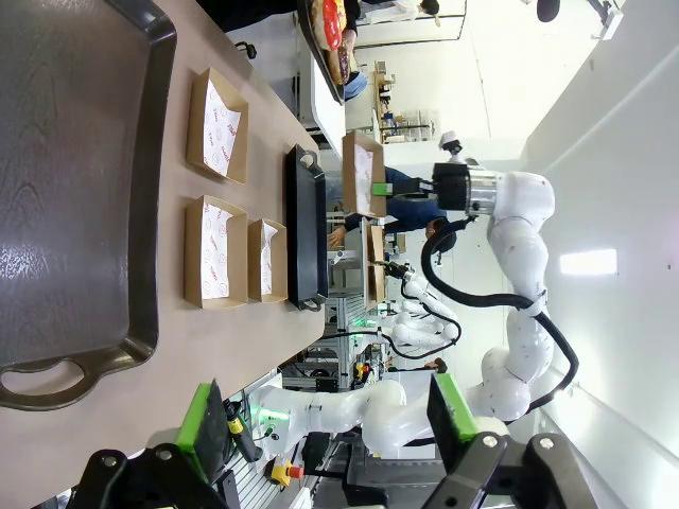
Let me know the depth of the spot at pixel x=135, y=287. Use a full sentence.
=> From where the picture was taken, the spot at pixel x=135, y=287 is about 14.1 inches away.
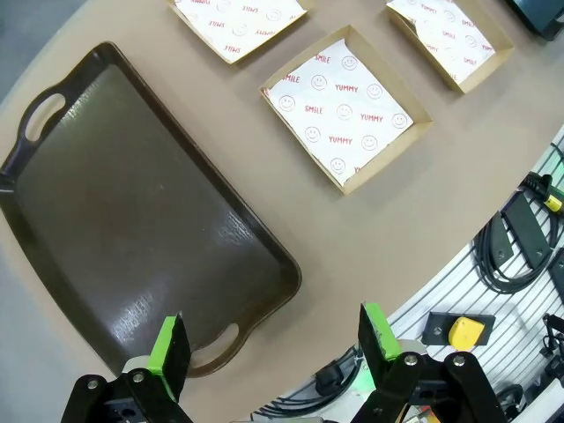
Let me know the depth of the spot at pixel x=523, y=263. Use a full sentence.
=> From where the picture was taken, the spot at pixel x=523, y=263 is about 19.3 inches away.
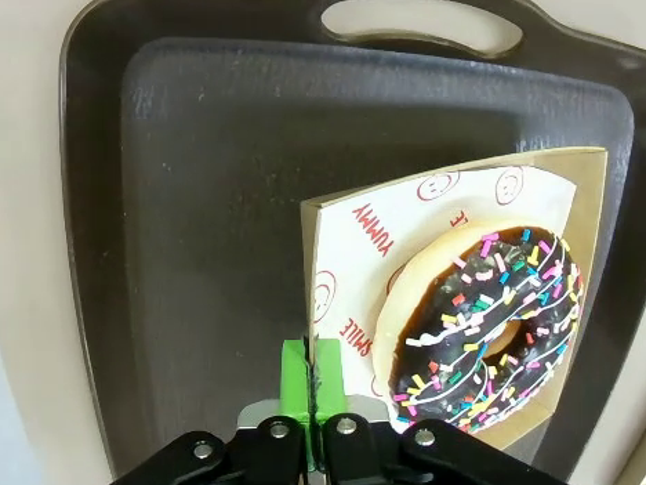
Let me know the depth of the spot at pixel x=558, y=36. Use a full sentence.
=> From where the picture was taken, the spot at pixel x=558, y=36 is about 7.6 inches away.
